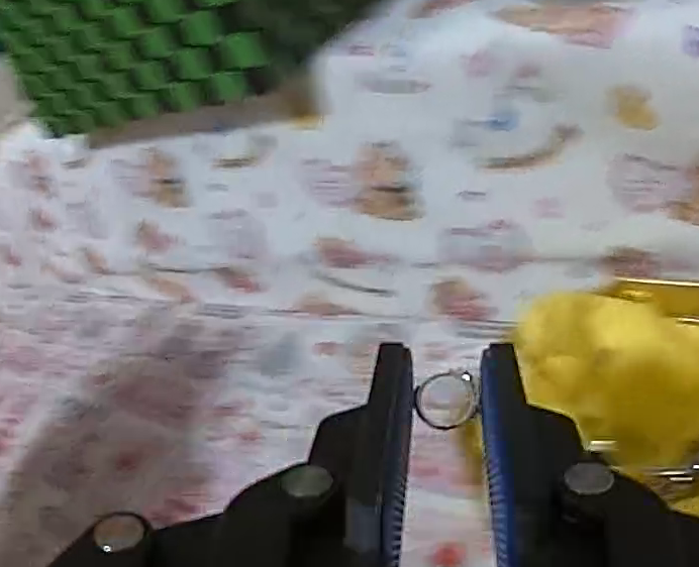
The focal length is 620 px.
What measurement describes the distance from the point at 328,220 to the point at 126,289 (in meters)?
0.21

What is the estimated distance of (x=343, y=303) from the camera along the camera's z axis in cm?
33.3

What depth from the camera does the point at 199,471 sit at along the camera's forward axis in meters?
0.28

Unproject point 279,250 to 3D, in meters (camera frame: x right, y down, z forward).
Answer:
(-0.036, -0.016, 0.314)

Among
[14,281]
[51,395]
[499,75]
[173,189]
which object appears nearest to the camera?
[499,75]

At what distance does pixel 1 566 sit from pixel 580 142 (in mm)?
343

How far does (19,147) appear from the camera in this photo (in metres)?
0.38

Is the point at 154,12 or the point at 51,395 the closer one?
the point at 154,12

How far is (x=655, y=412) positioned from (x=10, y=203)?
450 mm

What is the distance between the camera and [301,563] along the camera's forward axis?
7.1 cm

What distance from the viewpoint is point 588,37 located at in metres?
0.18

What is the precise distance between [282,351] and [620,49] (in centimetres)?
22.6

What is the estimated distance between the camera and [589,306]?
21.9cm

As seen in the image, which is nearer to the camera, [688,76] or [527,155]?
[688,76]

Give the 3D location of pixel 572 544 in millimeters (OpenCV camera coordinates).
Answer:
(26, 34, 69)

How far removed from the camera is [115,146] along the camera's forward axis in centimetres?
32.3

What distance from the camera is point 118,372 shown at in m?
0.36

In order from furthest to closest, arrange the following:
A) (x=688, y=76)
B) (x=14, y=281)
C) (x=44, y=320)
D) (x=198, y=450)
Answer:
(x=14, y=281), (x=44, y=320), (x=198, y=450), (x=688, y=76)

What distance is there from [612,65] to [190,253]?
0.833 ft

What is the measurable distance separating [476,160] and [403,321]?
106 millimetres

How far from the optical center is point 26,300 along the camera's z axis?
20.46 inches

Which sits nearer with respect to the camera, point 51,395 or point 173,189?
point 173,189

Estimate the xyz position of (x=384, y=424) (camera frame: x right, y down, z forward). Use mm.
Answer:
(5, 22, 93)
